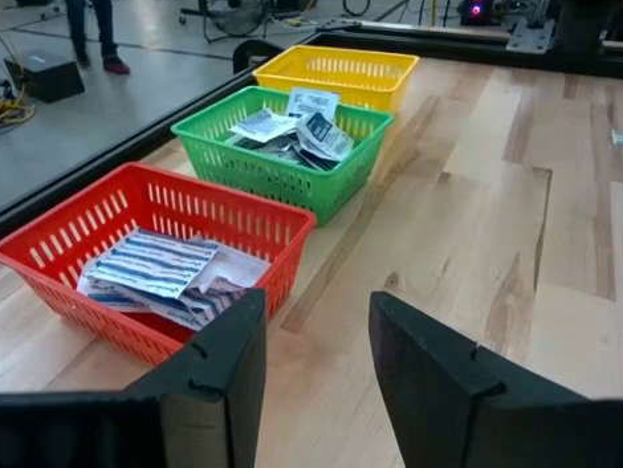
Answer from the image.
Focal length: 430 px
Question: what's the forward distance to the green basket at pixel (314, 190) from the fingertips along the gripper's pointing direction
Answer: about 208 millimeters

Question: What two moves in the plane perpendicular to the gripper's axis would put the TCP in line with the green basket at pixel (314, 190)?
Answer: right: 13 millimeters, down: 22 millimeters

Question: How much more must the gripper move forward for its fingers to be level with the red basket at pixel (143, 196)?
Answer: about 205 millimeters

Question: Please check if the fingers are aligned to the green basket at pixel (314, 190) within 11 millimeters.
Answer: no

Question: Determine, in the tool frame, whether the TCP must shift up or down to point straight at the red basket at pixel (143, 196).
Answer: down

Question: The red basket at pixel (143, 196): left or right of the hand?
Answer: left

